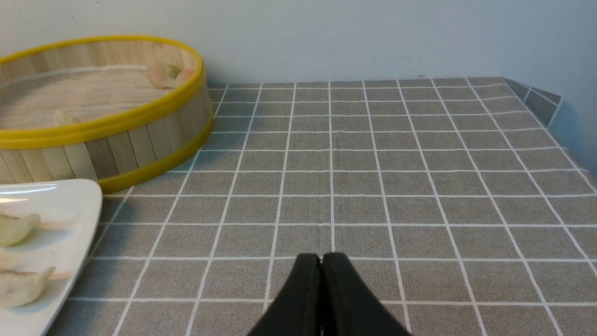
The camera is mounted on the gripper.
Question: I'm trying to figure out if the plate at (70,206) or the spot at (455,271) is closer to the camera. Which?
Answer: It looks like the spot at (455,271) is nearer.

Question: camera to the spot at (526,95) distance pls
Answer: Estimated at 56.5 centimeters.

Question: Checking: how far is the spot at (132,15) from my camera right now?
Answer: It's about 51.3 centimeters away.

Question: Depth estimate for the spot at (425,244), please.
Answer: 31.5 centimeters or so.

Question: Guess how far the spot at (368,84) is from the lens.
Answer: Its depth is about 54.3 centimeters.

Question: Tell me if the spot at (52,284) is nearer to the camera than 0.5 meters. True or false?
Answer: true

